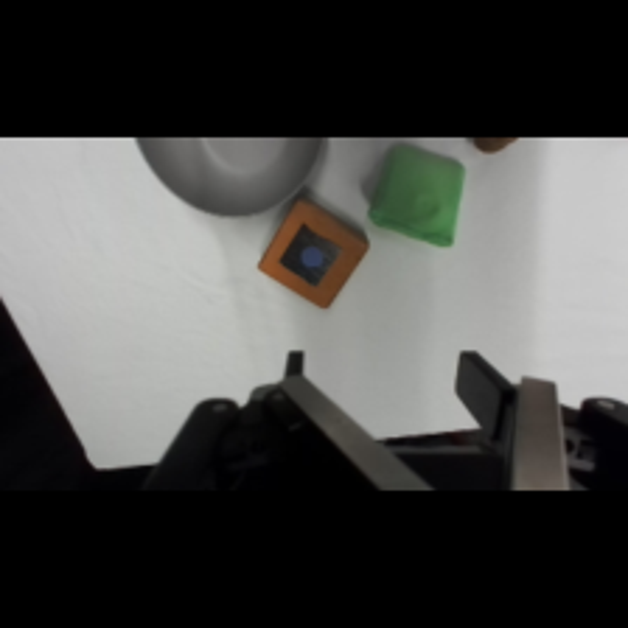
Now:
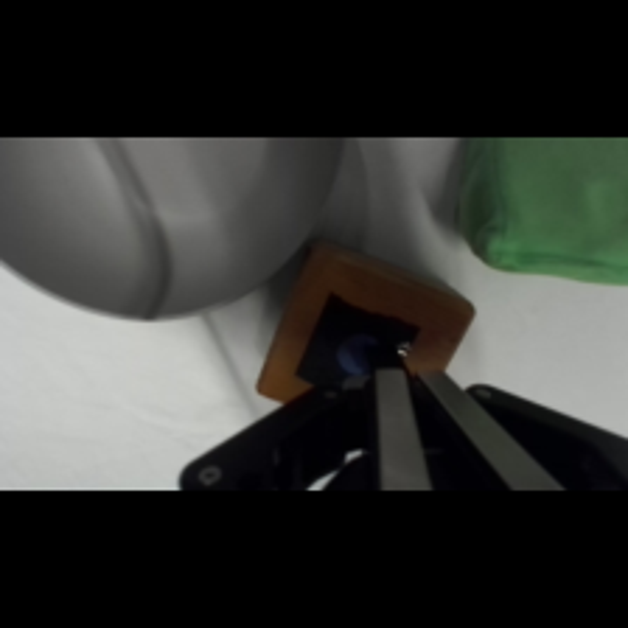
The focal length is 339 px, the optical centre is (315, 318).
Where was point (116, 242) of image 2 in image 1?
[199, 176]
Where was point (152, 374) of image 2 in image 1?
[198, 254]
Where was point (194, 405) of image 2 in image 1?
[218, 277]
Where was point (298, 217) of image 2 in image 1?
[294, 182]
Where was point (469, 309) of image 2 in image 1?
[367, 243]
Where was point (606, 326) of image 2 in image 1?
[440, 271]
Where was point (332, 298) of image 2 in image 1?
[303, 226]
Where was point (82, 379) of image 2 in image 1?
[156, 250]
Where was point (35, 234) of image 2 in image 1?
[165, 164]
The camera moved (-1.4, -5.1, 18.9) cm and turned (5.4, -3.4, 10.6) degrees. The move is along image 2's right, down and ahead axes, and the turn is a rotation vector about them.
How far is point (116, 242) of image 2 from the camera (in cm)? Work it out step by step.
Same point in image 1: (199, 176)
Lens distortion: small
With the camera's turn undone = (199, 176) rotated by (-5.4, 3.4, -10.6) degrees = (204, 235)
Disparity in x = 204 - 116 = 88 px
Pixels from centre = 204 - 315 = -111 px
Depth = (focal length · move right - pixels from centre · move ahead) / disparity = (339 · (-1.4) - (-111) · 18.9) / 88 = (-474.6 - (-2097.9)) / 88 = 1623.3 / 88 = 18.4 cm
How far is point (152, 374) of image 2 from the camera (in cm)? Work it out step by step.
Same point in image 1: (198, 254)
Lens distortion: small
With the camera's turn undone = (198, 254) rotated by (-5.4, 3.4, -10.6) degrees = (215, 307)
Disparity in y = 307 - 374 = -67 px
Pixels from centre = 307 - 318 = -11 px
Depth = (focal length · move down - pixels from centre · move ahead) / disparity = (339 · (-5.1) - (-11) · 18.9) / (-67) = (-1728.9 - (-207.9)) / (-67) = -1521 / (-67) = 22.7 cm
